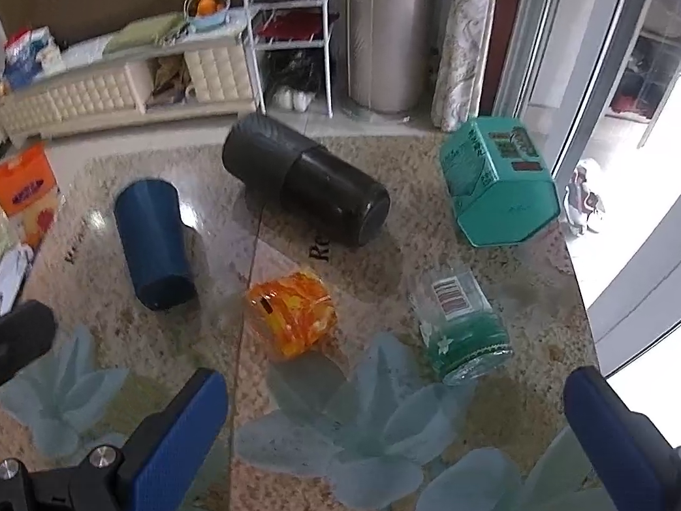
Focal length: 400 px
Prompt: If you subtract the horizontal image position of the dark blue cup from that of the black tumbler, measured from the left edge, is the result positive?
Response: yes

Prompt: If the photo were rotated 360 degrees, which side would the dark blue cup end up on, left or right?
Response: left

